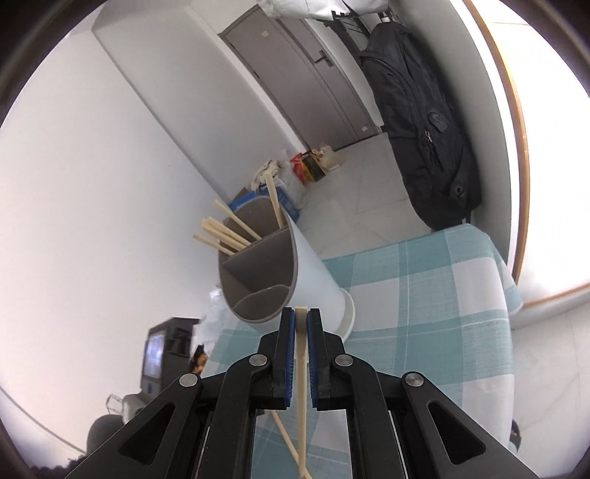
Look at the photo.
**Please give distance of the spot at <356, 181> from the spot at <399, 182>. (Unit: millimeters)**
The distance of the spot at <356, 181> from the spot at <399, 182> is about 382 mm.

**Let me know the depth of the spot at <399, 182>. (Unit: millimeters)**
Looking through the camera, the spot at <399, 182> is about 1211 mm away.

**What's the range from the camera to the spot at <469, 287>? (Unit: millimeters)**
The camera depth at the spot at <469, 287> is 204 mm.

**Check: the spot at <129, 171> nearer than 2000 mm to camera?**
yes

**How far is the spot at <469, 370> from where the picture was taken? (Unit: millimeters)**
Looking through the camera, the spot at <469, 370> is about 147 mm away.

